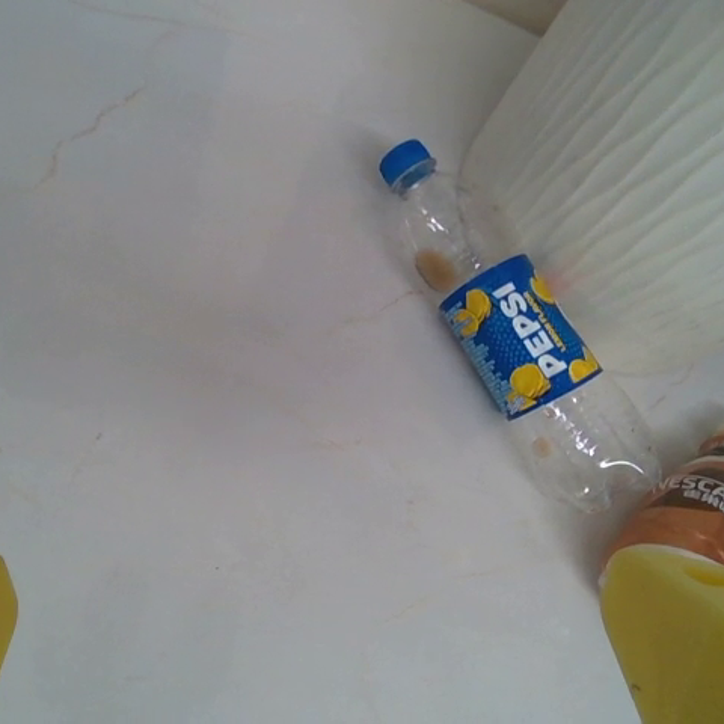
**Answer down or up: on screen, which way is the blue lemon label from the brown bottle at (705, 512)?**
up

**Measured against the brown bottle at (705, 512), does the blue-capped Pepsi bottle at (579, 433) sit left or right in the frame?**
left

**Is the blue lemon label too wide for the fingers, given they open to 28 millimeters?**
Yes.

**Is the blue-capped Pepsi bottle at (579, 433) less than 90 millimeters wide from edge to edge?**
Yes.

